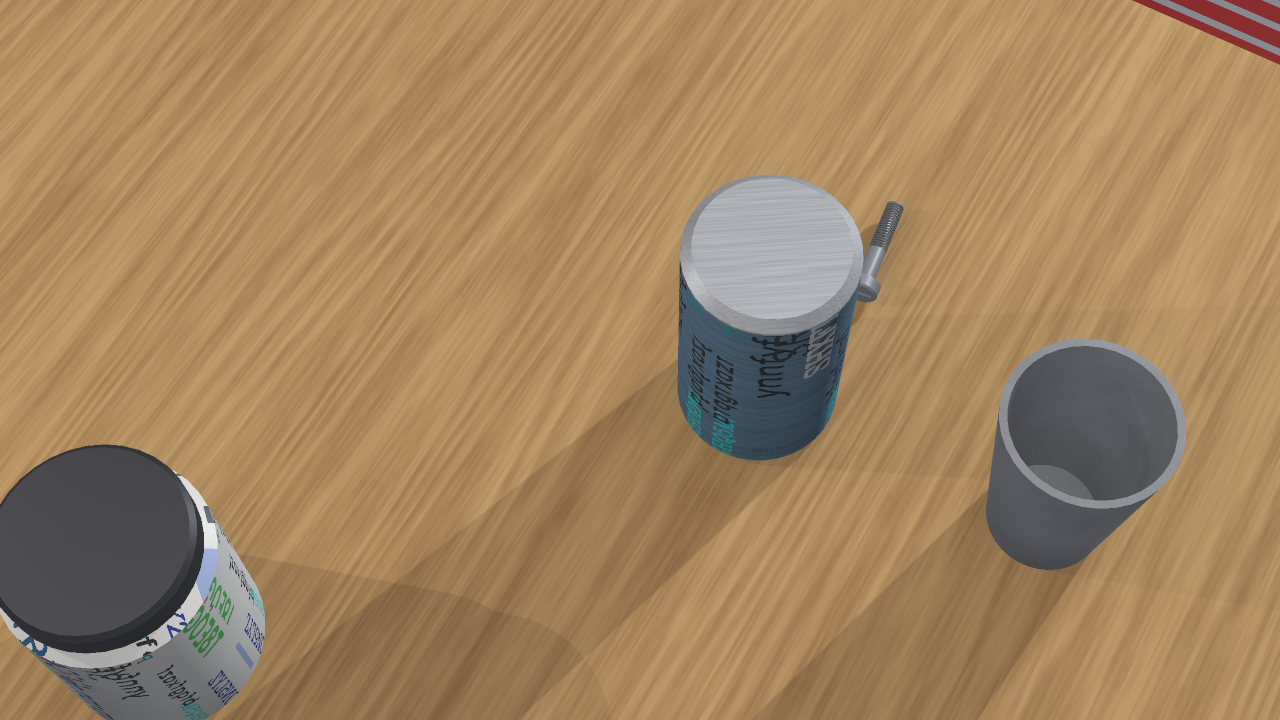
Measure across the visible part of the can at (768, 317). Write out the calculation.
Physical size ~ 6.3 cm
Edge pixels: (679, 315), (851, 320)
Size in the image = sqrt((851 - 679)**2 + (320 - 315)**2) = 172 px
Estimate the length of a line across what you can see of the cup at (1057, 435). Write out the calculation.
Physical size ~ 6.4 cm
Edge pixels: (1008, 381), (1130, 514)
Size in the image = sqrt((1130 - 1008)**2 + (514 - 381)**2) = 180 px
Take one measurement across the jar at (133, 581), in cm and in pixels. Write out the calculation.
Physical size ~ 7.5 cm
Edge pixels: (47, 667), (208, 507)
Size in the image = sqrt((208 - 47)**2 + (667 - 507)**2) = 227 px
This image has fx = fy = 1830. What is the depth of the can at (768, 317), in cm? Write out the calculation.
Distance = focal length * physical size / size in the image = 1830 * 6.3 / 172 = 67.0 cm
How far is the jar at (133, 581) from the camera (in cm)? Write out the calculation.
Distance = focal length * physical size / size in the image = 1830 * 7.5 / 227 = 60.5 cm
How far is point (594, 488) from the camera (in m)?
0.745
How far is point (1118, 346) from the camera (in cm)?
66.7
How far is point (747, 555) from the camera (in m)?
0.731
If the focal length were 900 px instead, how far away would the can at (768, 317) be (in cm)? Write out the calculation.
Distance = focal length * physical size / size in the image = 900 * 6.3 / 172 = 33.0 cm
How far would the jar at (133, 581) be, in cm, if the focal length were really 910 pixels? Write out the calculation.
Distance = focal length * physical size / size in the image = 910 * 7.5 / 227 = 30.1 cm
